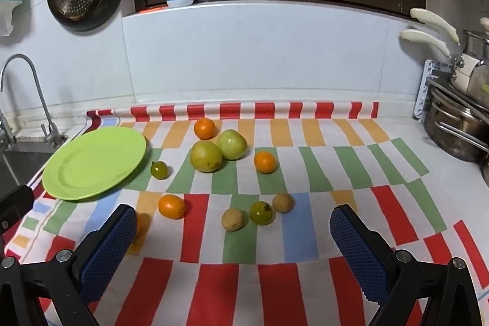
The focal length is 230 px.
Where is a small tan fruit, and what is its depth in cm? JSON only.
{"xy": [233, 219], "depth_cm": 25.8}
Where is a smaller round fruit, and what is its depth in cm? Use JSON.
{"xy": [261, 213], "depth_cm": 26.4}
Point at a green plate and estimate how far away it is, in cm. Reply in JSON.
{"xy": [101, 158], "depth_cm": 39.6}
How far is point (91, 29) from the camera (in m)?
0.423
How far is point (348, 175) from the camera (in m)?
0.337
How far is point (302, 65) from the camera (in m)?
0.469
